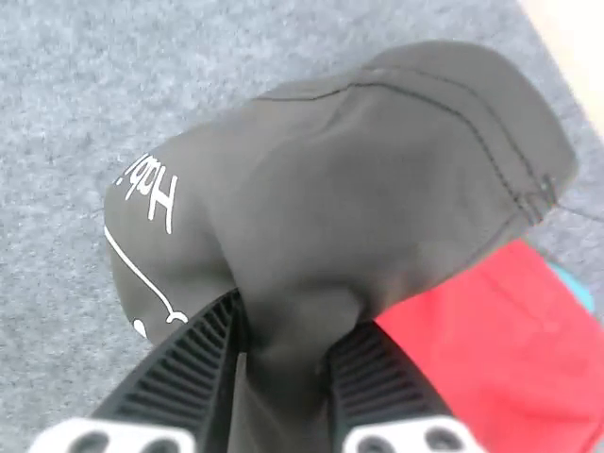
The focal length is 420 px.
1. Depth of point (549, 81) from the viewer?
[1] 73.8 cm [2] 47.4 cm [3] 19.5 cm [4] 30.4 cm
4
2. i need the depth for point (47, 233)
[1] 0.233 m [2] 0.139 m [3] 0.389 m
1
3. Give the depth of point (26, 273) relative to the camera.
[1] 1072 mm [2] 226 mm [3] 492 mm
2
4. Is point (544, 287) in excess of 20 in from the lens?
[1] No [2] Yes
1
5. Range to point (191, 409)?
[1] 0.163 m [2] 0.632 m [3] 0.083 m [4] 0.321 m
3
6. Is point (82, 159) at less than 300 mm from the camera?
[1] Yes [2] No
1
